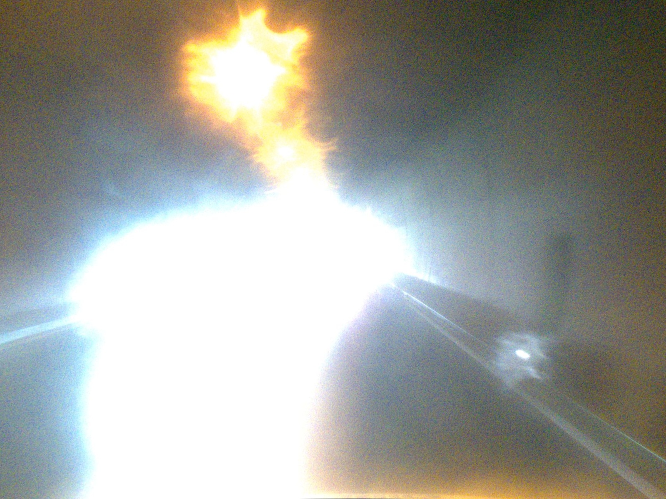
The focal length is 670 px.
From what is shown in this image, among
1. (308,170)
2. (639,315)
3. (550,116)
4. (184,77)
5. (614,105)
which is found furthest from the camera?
(308,170)

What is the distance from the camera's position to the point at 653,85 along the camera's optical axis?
782cm

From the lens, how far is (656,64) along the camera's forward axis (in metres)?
7.65

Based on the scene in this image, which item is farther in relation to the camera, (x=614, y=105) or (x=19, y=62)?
(x=19, y=62)

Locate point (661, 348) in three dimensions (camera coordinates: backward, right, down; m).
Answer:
(-7.60, 3.77, 1.08)

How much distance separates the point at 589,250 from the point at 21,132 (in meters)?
11.0

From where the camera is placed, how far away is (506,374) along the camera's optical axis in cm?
822

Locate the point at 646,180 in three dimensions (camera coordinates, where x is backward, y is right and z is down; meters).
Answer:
(-8.02, 3.79, -0.80)

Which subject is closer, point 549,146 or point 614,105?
point 614,105

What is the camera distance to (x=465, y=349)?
10.3 meters

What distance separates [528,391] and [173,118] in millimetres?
13916

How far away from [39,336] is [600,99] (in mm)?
9570

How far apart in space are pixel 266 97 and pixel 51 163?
17.0 feet

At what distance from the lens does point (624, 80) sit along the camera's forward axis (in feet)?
27.6

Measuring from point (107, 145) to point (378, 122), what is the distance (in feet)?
25.0

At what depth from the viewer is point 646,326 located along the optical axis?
26.4 feet

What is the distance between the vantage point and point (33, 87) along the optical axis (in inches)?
526

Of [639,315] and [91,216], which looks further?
[91,216]

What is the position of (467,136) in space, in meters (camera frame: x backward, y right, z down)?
(-17.37, 3.51, -2.81)

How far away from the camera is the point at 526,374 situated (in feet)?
27.4

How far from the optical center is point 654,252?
817cm

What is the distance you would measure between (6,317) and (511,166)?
10.5m

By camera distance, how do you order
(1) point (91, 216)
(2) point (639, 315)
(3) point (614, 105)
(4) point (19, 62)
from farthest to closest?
1. (1) point (91, 216)
2. (4) point (19, 62)
3. (3) point (614, 105)
4. (2) point (639, 315)
